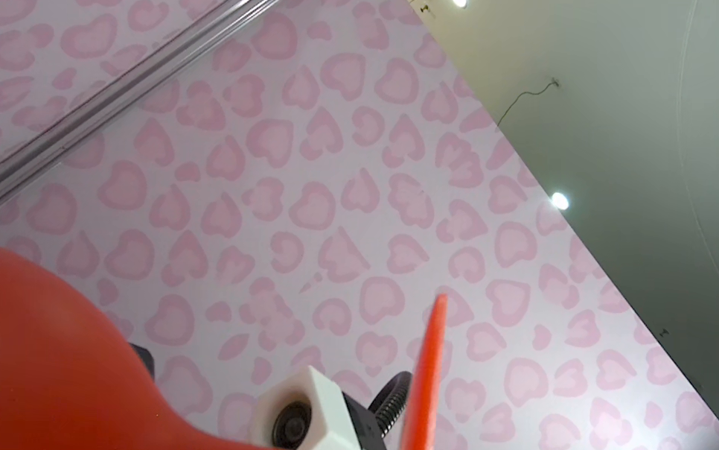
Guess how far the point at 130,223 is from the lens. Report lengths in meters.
0.772 meters.

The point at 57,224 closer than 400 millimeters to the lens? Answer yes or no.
No.

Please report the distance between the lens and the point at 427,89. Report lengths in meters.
Looks like 0.808 meters.

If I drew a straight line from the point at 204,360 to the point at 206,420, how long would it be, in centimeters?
~8.2 centimeters

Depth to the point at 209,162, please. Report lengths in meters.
Estimated at 0.784 meters.

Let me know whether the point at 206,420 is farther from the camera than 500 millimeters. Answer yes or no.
Yes.

